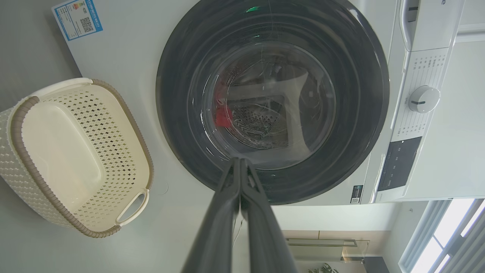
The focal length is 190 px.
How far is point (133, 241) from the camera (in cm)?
61.4
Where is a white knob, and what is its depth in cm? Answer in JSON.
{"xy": [423, 98], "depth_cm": 32.8}
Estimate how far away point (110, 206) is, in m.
0.432
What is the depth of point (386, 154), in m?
0.407
